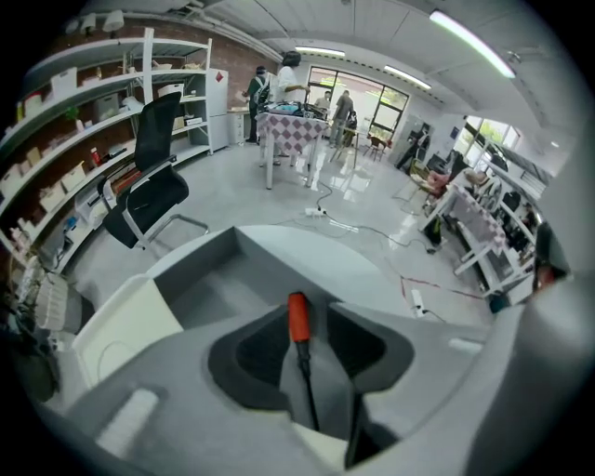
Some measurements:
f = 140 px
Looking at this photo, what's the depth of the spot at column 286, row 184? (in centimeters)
Depth: 170.5 cm.
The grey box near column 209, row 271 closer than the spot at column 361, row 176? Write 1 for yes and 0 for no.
1
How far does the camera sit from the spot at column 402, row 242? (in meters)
Its depth is about 1.381 m.
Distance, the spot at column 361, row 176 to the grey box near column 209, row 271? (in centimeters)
It's about 284.6 cm.
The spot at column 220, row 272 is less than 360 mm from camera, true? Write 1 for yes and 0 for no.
1
